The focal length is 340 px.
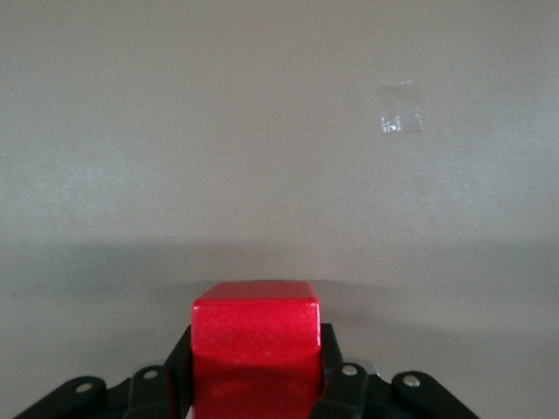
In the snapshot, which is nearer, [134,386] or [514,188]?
[134,386]

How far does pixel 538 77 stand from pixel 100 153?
0.256 m

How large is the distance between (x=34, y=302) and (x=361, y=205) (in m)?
0.200

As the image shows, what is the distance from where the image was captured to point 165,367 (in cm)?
12.1

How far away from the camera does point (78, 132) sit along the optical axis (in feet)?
0.653

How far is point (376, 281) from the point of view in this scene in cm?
19.1

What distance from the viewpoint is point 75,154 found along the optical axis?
0.199 meters

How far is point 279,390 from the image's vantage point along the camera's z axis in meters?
0.128

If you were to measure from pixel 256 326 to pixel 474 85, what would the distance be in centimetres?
17.7

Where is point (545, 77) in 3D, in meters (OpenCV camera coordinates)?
(0.148, -0.077, 0.190)

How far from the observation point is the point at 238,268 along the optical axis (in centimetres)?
19.4

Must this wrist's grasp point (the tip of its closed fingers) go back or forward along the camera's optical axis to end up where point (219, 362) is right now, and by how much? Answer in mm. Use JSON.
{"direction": "back", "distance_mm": 36}

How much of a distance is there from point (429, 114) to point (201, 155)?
0.133 m

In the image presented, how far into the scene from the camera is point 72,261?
0.198m

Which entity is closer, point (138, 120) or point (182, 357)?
point (182, 357)

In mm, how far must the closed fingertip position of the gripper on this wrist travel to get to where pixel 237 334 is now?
40

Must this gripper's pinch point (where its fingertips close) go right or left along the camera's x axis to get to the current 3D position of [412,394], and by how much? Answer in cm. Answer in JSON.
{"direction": "right", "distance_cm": 4.9}

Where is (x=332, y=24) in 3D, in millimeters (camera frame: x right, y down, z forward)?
(29, -109, 194)

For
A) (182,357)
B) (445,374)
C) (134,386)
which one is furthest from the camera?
(445,374)

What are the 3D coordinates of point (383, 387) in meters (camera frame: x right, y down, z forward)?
(0.034, 0.059, 0.113)

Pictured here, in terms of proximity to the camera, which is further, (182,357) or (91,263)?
(91,263)

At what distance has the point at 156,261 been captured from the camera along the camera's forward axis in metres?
0.196

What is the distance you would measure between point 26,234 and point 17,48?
0.365 feet

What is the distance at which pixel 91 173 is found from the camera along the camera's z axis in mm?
198

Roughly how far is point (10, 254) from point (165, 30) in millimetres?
162

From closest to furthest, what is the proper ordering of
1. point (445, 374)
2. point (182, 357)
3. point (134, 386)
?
point (134, 386)
point (182, 357)
point (445, 374)

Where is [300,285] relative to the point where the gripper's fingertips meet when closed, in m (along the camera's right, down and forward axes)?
(0.019, -0.026, 0.006)
